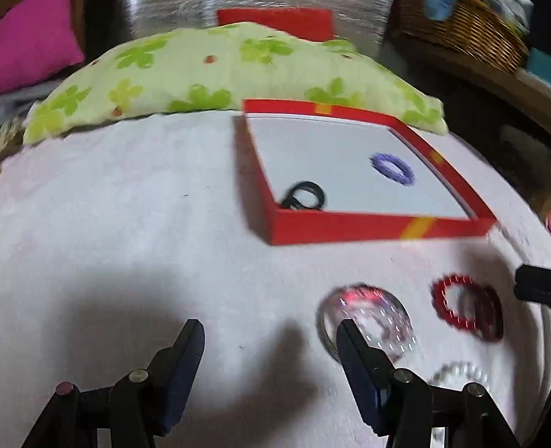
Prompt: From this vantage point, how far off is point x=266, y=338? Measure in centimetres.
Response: 14.5 centimetres

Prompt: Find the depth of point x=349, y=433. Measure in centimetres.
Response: 10.8 centimetres

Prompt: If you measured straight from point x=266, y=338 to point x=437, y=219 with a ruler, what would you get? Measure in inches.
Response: 6.9 inches

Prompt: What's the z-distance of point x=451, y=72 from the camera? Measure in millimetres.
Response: 602 millimetres

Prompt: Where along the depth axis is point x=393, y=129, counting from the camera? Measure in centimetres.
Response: 41.8 centimetres

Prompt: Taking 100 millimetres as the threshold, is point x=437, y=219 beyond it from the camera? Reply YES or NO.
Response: YES

